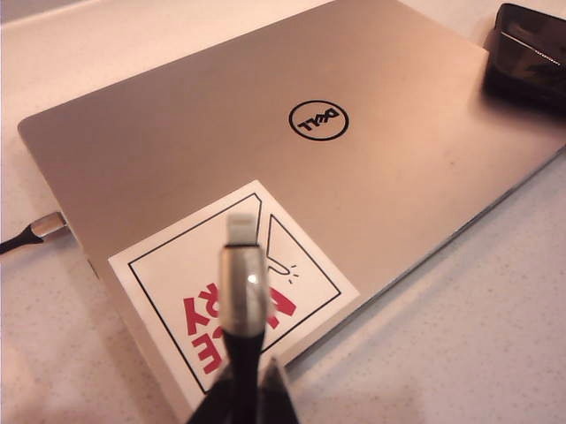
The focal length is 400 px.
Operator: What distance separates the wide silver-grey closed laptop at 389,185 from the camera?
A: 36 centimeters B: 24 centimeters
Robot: B
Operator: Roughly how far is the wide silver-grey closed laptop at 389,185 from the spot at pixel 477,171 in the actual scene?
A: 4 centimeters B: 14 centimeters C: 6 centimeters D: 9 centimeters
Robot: C
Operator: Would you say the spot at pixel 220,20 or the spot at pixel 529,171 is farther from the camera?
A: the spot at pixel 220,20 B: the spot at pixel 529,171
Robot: A
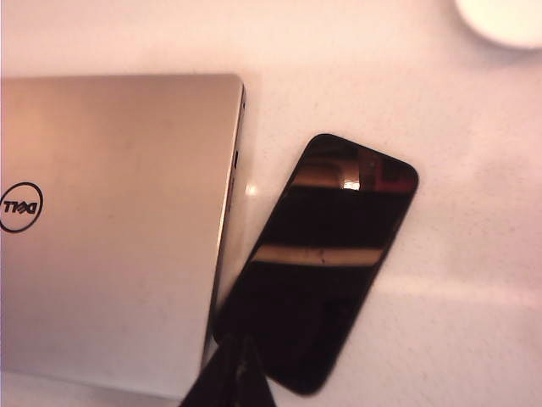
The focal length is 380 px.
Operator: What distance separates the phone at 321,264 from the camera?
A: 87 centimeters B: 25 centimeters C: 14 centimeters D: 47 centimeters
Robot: B
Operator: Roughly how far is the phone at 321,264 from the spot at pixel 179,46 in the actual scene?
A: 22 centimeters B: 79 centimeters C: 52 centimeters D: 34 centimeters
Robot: A
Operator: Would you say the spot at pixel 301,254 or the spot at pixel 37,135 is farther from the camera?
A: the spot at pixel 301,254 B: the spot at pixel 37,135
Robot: B
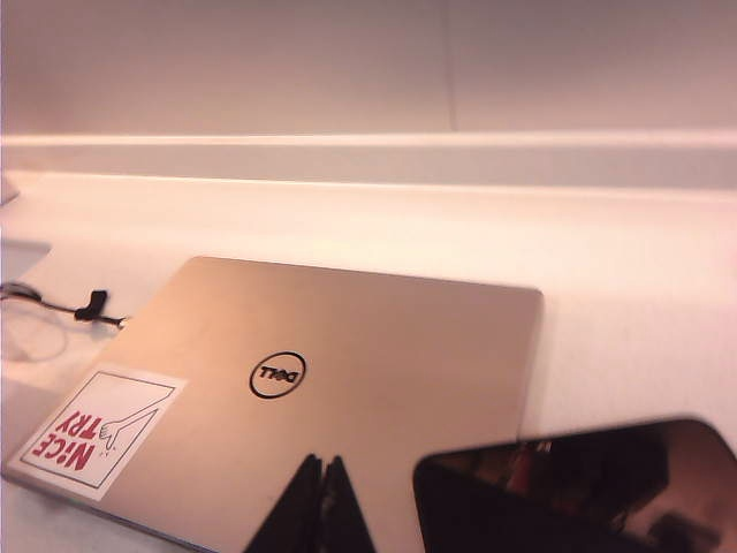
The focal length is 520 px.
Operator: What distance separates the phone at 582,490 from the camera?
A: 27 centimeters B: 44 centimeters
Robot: A
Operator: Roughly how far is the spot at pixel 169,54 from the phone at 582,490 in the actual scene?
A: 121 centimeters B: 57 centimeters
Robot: B
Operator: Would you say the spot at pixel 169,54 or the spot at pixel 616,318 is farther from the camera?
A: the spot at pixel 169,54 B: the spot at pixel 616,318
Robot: A
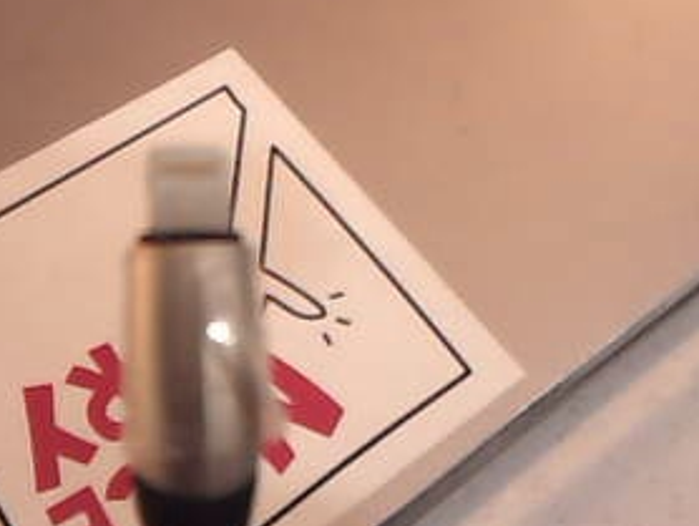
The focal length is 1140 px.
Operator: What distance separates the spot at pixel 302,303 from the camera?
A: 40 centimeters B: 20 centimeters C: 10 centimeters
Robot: B
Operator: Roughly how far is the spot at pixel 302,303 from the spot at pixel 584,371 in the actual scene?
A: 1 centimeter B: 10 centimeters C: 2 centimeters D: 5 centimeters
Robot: D
